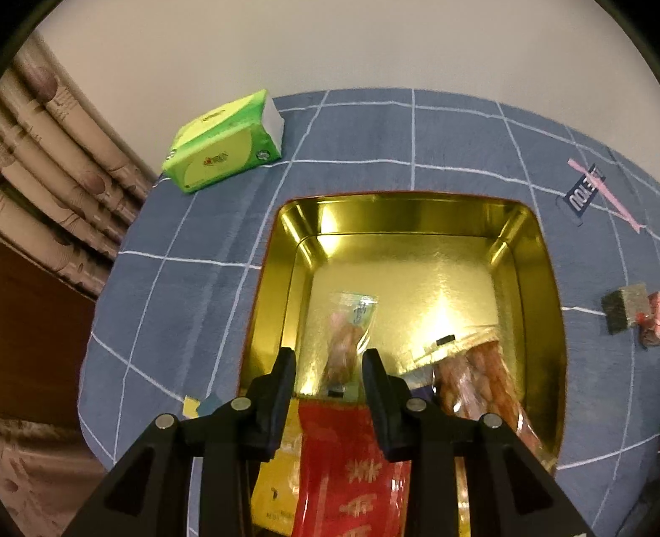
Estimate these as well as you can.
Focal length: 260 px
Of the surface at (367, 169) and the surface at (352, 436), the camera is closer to the surface at (352, 436).
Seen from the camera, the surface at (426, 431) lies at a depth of 2.4 inches.
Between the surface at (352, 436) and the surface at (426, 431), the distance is 2.2 inches.
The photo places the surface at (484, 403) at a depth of 3.9 inches.
